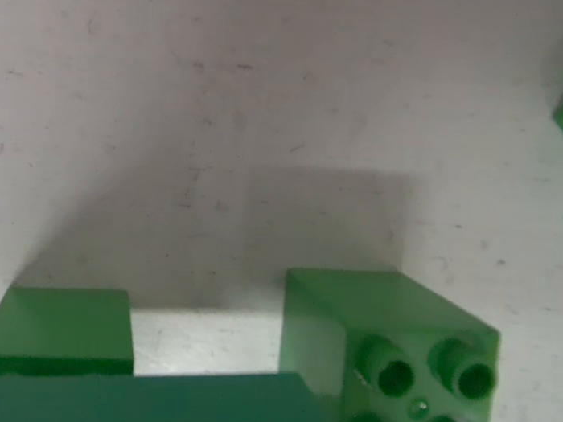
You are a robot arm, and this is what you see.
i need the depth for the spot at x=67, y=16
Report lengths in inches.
approximately 4.8 in
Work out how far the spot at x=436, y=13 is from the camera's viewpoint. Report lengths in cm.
approximately 15.2 cm
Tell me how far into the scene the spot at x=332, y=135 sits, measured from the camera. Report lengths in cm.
approximately 14.9 cm
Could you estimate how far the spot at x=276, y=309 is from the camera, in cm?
approximately 15.3 cm
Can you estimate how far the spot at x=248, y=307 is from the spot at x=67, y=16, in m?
approximately 0.085 m
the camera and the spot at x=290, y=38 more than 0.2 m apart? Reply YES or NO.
NO
